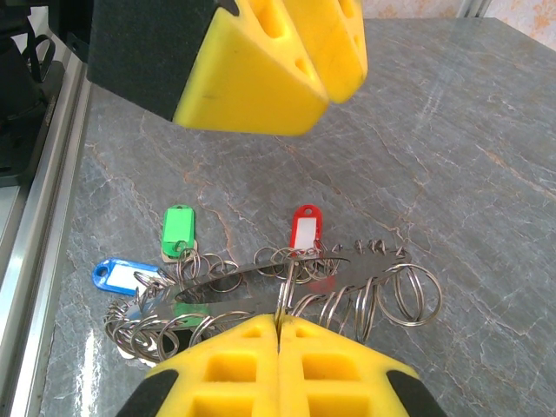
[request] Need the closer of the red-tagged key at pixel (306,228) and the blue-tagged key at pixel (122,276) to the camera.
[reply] the blue-tagged key
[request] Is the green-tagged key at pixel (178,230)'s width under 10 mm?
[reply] no
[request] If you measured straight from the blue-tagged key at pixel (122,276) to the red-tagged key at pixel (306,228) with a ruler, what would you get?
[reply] 130 mm
